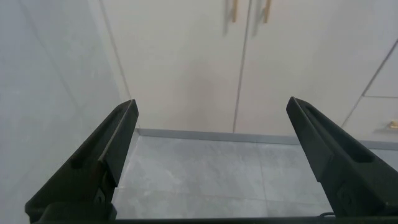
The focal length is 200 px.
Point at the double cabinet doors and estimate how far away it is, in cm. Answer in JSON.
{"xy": [249, 68], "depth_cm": 63.5}
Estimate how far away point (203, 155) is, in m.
0.88
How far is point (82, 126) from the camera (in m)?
0.55
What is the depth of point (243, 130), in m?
0.82
